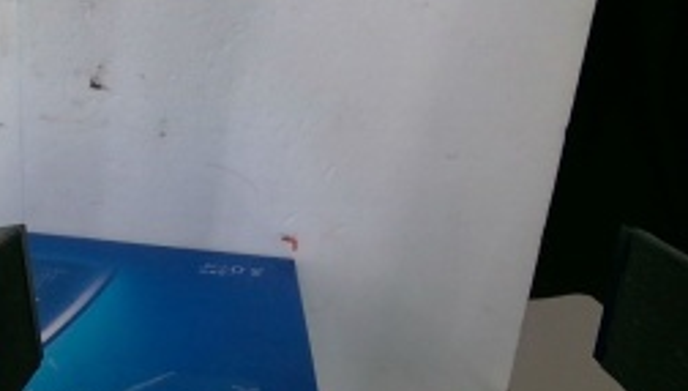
<question>Determine whether point (438, 53) is located at a distance greater than 200 millimetres from the camera. Yes or no?</question>
<answer>yes</answer>
<question>I'm wondering how far point (391, 373) is from point (506, 138). No need to be exact. Spell it out.</question>
<answer>one hundred fifty-six millimetres</answer>
<question>How far does point (435, 113) sit from point (438, 53)? No need to be exact. Spell it out.</question>
<answer>thirty-two millimetres</answer>
<question>Work out how far point (506, 138) is from the camera's viewpoint. No need to be exact. Spell it out.</question>
<answer>three hundred forty-seven millimetres</answer>
